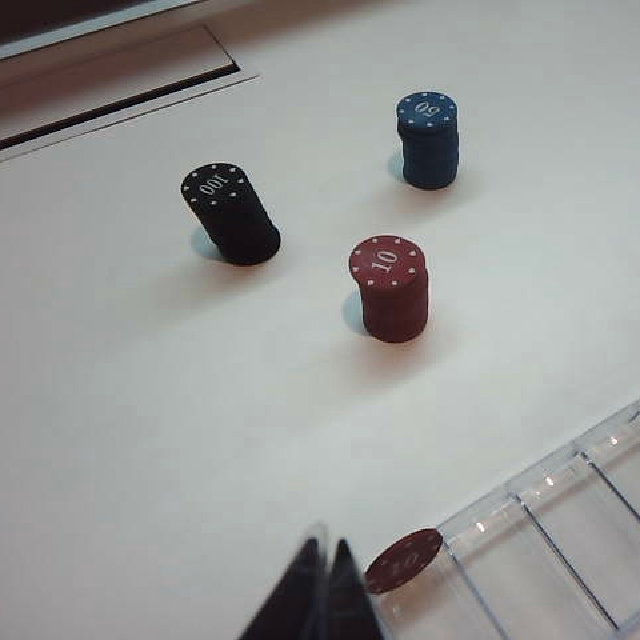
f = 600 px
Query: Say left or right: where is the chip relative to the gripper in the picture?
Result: right
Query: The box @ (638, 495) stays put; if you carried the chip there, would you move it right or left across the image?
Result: right
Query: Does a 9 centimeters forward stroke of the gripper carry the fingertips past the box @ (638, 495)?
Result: No.
